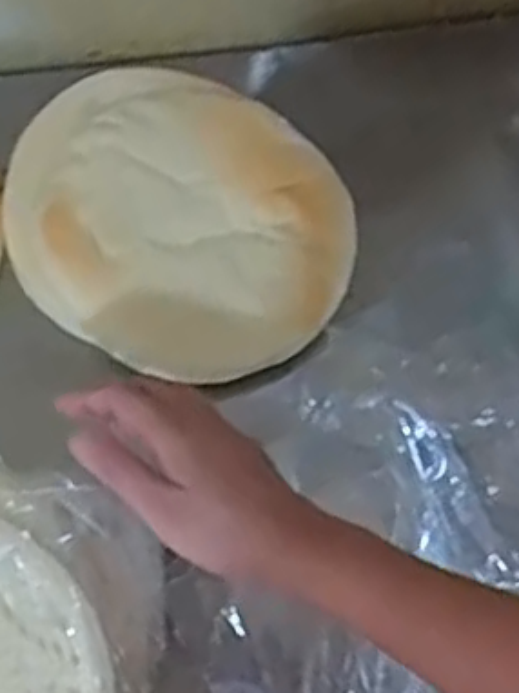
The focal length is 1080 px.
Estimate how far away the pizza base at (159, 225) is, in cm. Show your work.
Endpoints: (3, 229), (357, 229)
True size ≈ 22.8 cm
Apparent size = 357 - 3 = 354 px
Distance = focal length × true size / apparent size = 1080 × 22.8 / 354 = 69.6 cm
